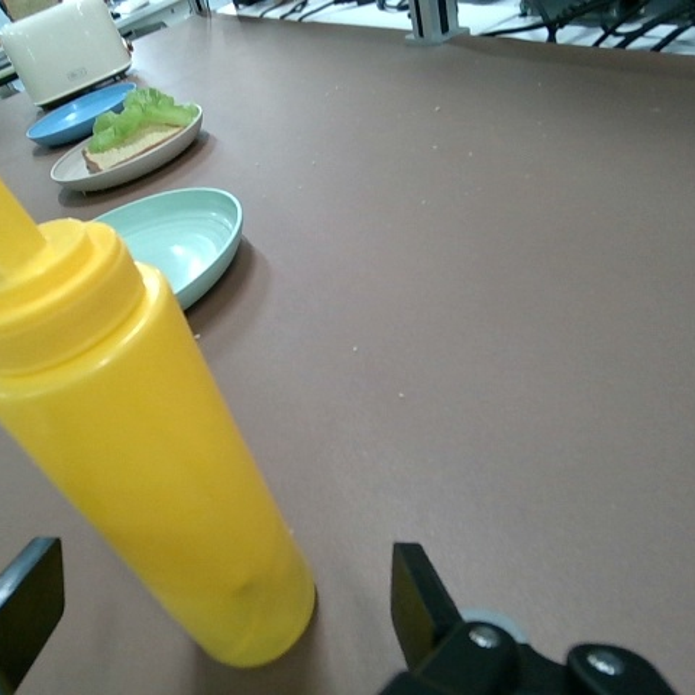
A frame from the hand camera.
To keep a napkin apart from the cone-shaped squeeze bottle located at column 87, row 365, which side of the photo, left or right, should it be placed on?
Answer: right
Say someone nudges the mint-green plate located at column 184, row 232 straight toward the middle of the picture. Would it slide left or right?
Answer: right
